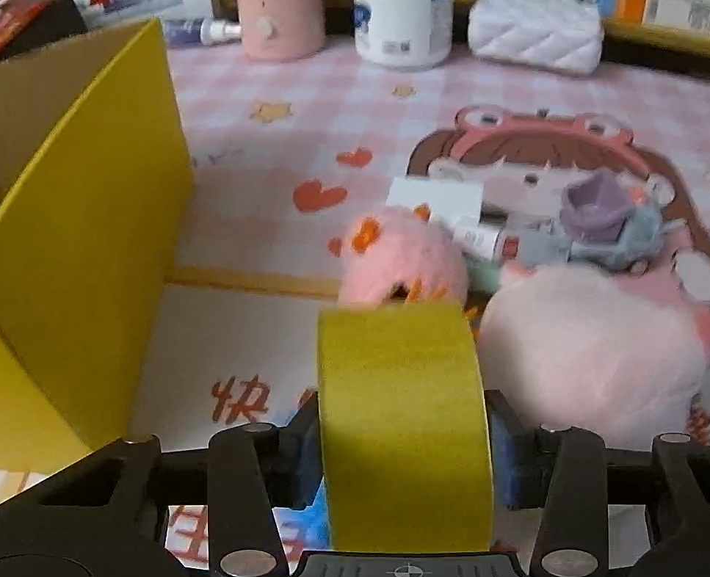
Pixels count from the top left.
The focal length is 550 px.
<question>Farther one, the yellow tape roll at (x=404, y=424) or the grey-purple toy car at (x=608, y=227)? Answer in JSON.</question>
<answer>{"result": "grey-purple toy car"}</answer>
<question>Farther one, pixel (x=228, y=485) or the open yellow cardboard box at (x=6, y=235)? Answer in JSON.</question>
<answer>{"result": "open yellow cardboard box at (x=6, y=235)"}</answer>
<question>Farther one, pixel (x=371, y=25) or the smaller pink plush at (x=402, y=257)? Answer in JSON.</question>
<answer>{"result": "pixel (x=371, y=25)"}</answer>
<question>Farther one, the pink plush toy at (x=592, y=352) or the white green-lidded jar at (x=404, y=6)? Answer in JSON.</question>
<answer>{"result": "white green-lidded jar"}</answer>
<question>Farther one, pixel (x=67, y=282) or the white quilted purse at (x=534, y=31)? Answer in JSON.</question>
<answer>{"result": "white quilted purse at (x=534, y=31)"}</answer>
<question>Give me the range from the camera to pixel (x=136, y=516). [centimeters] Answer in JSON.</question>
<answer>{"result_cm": 7.2}</answer>
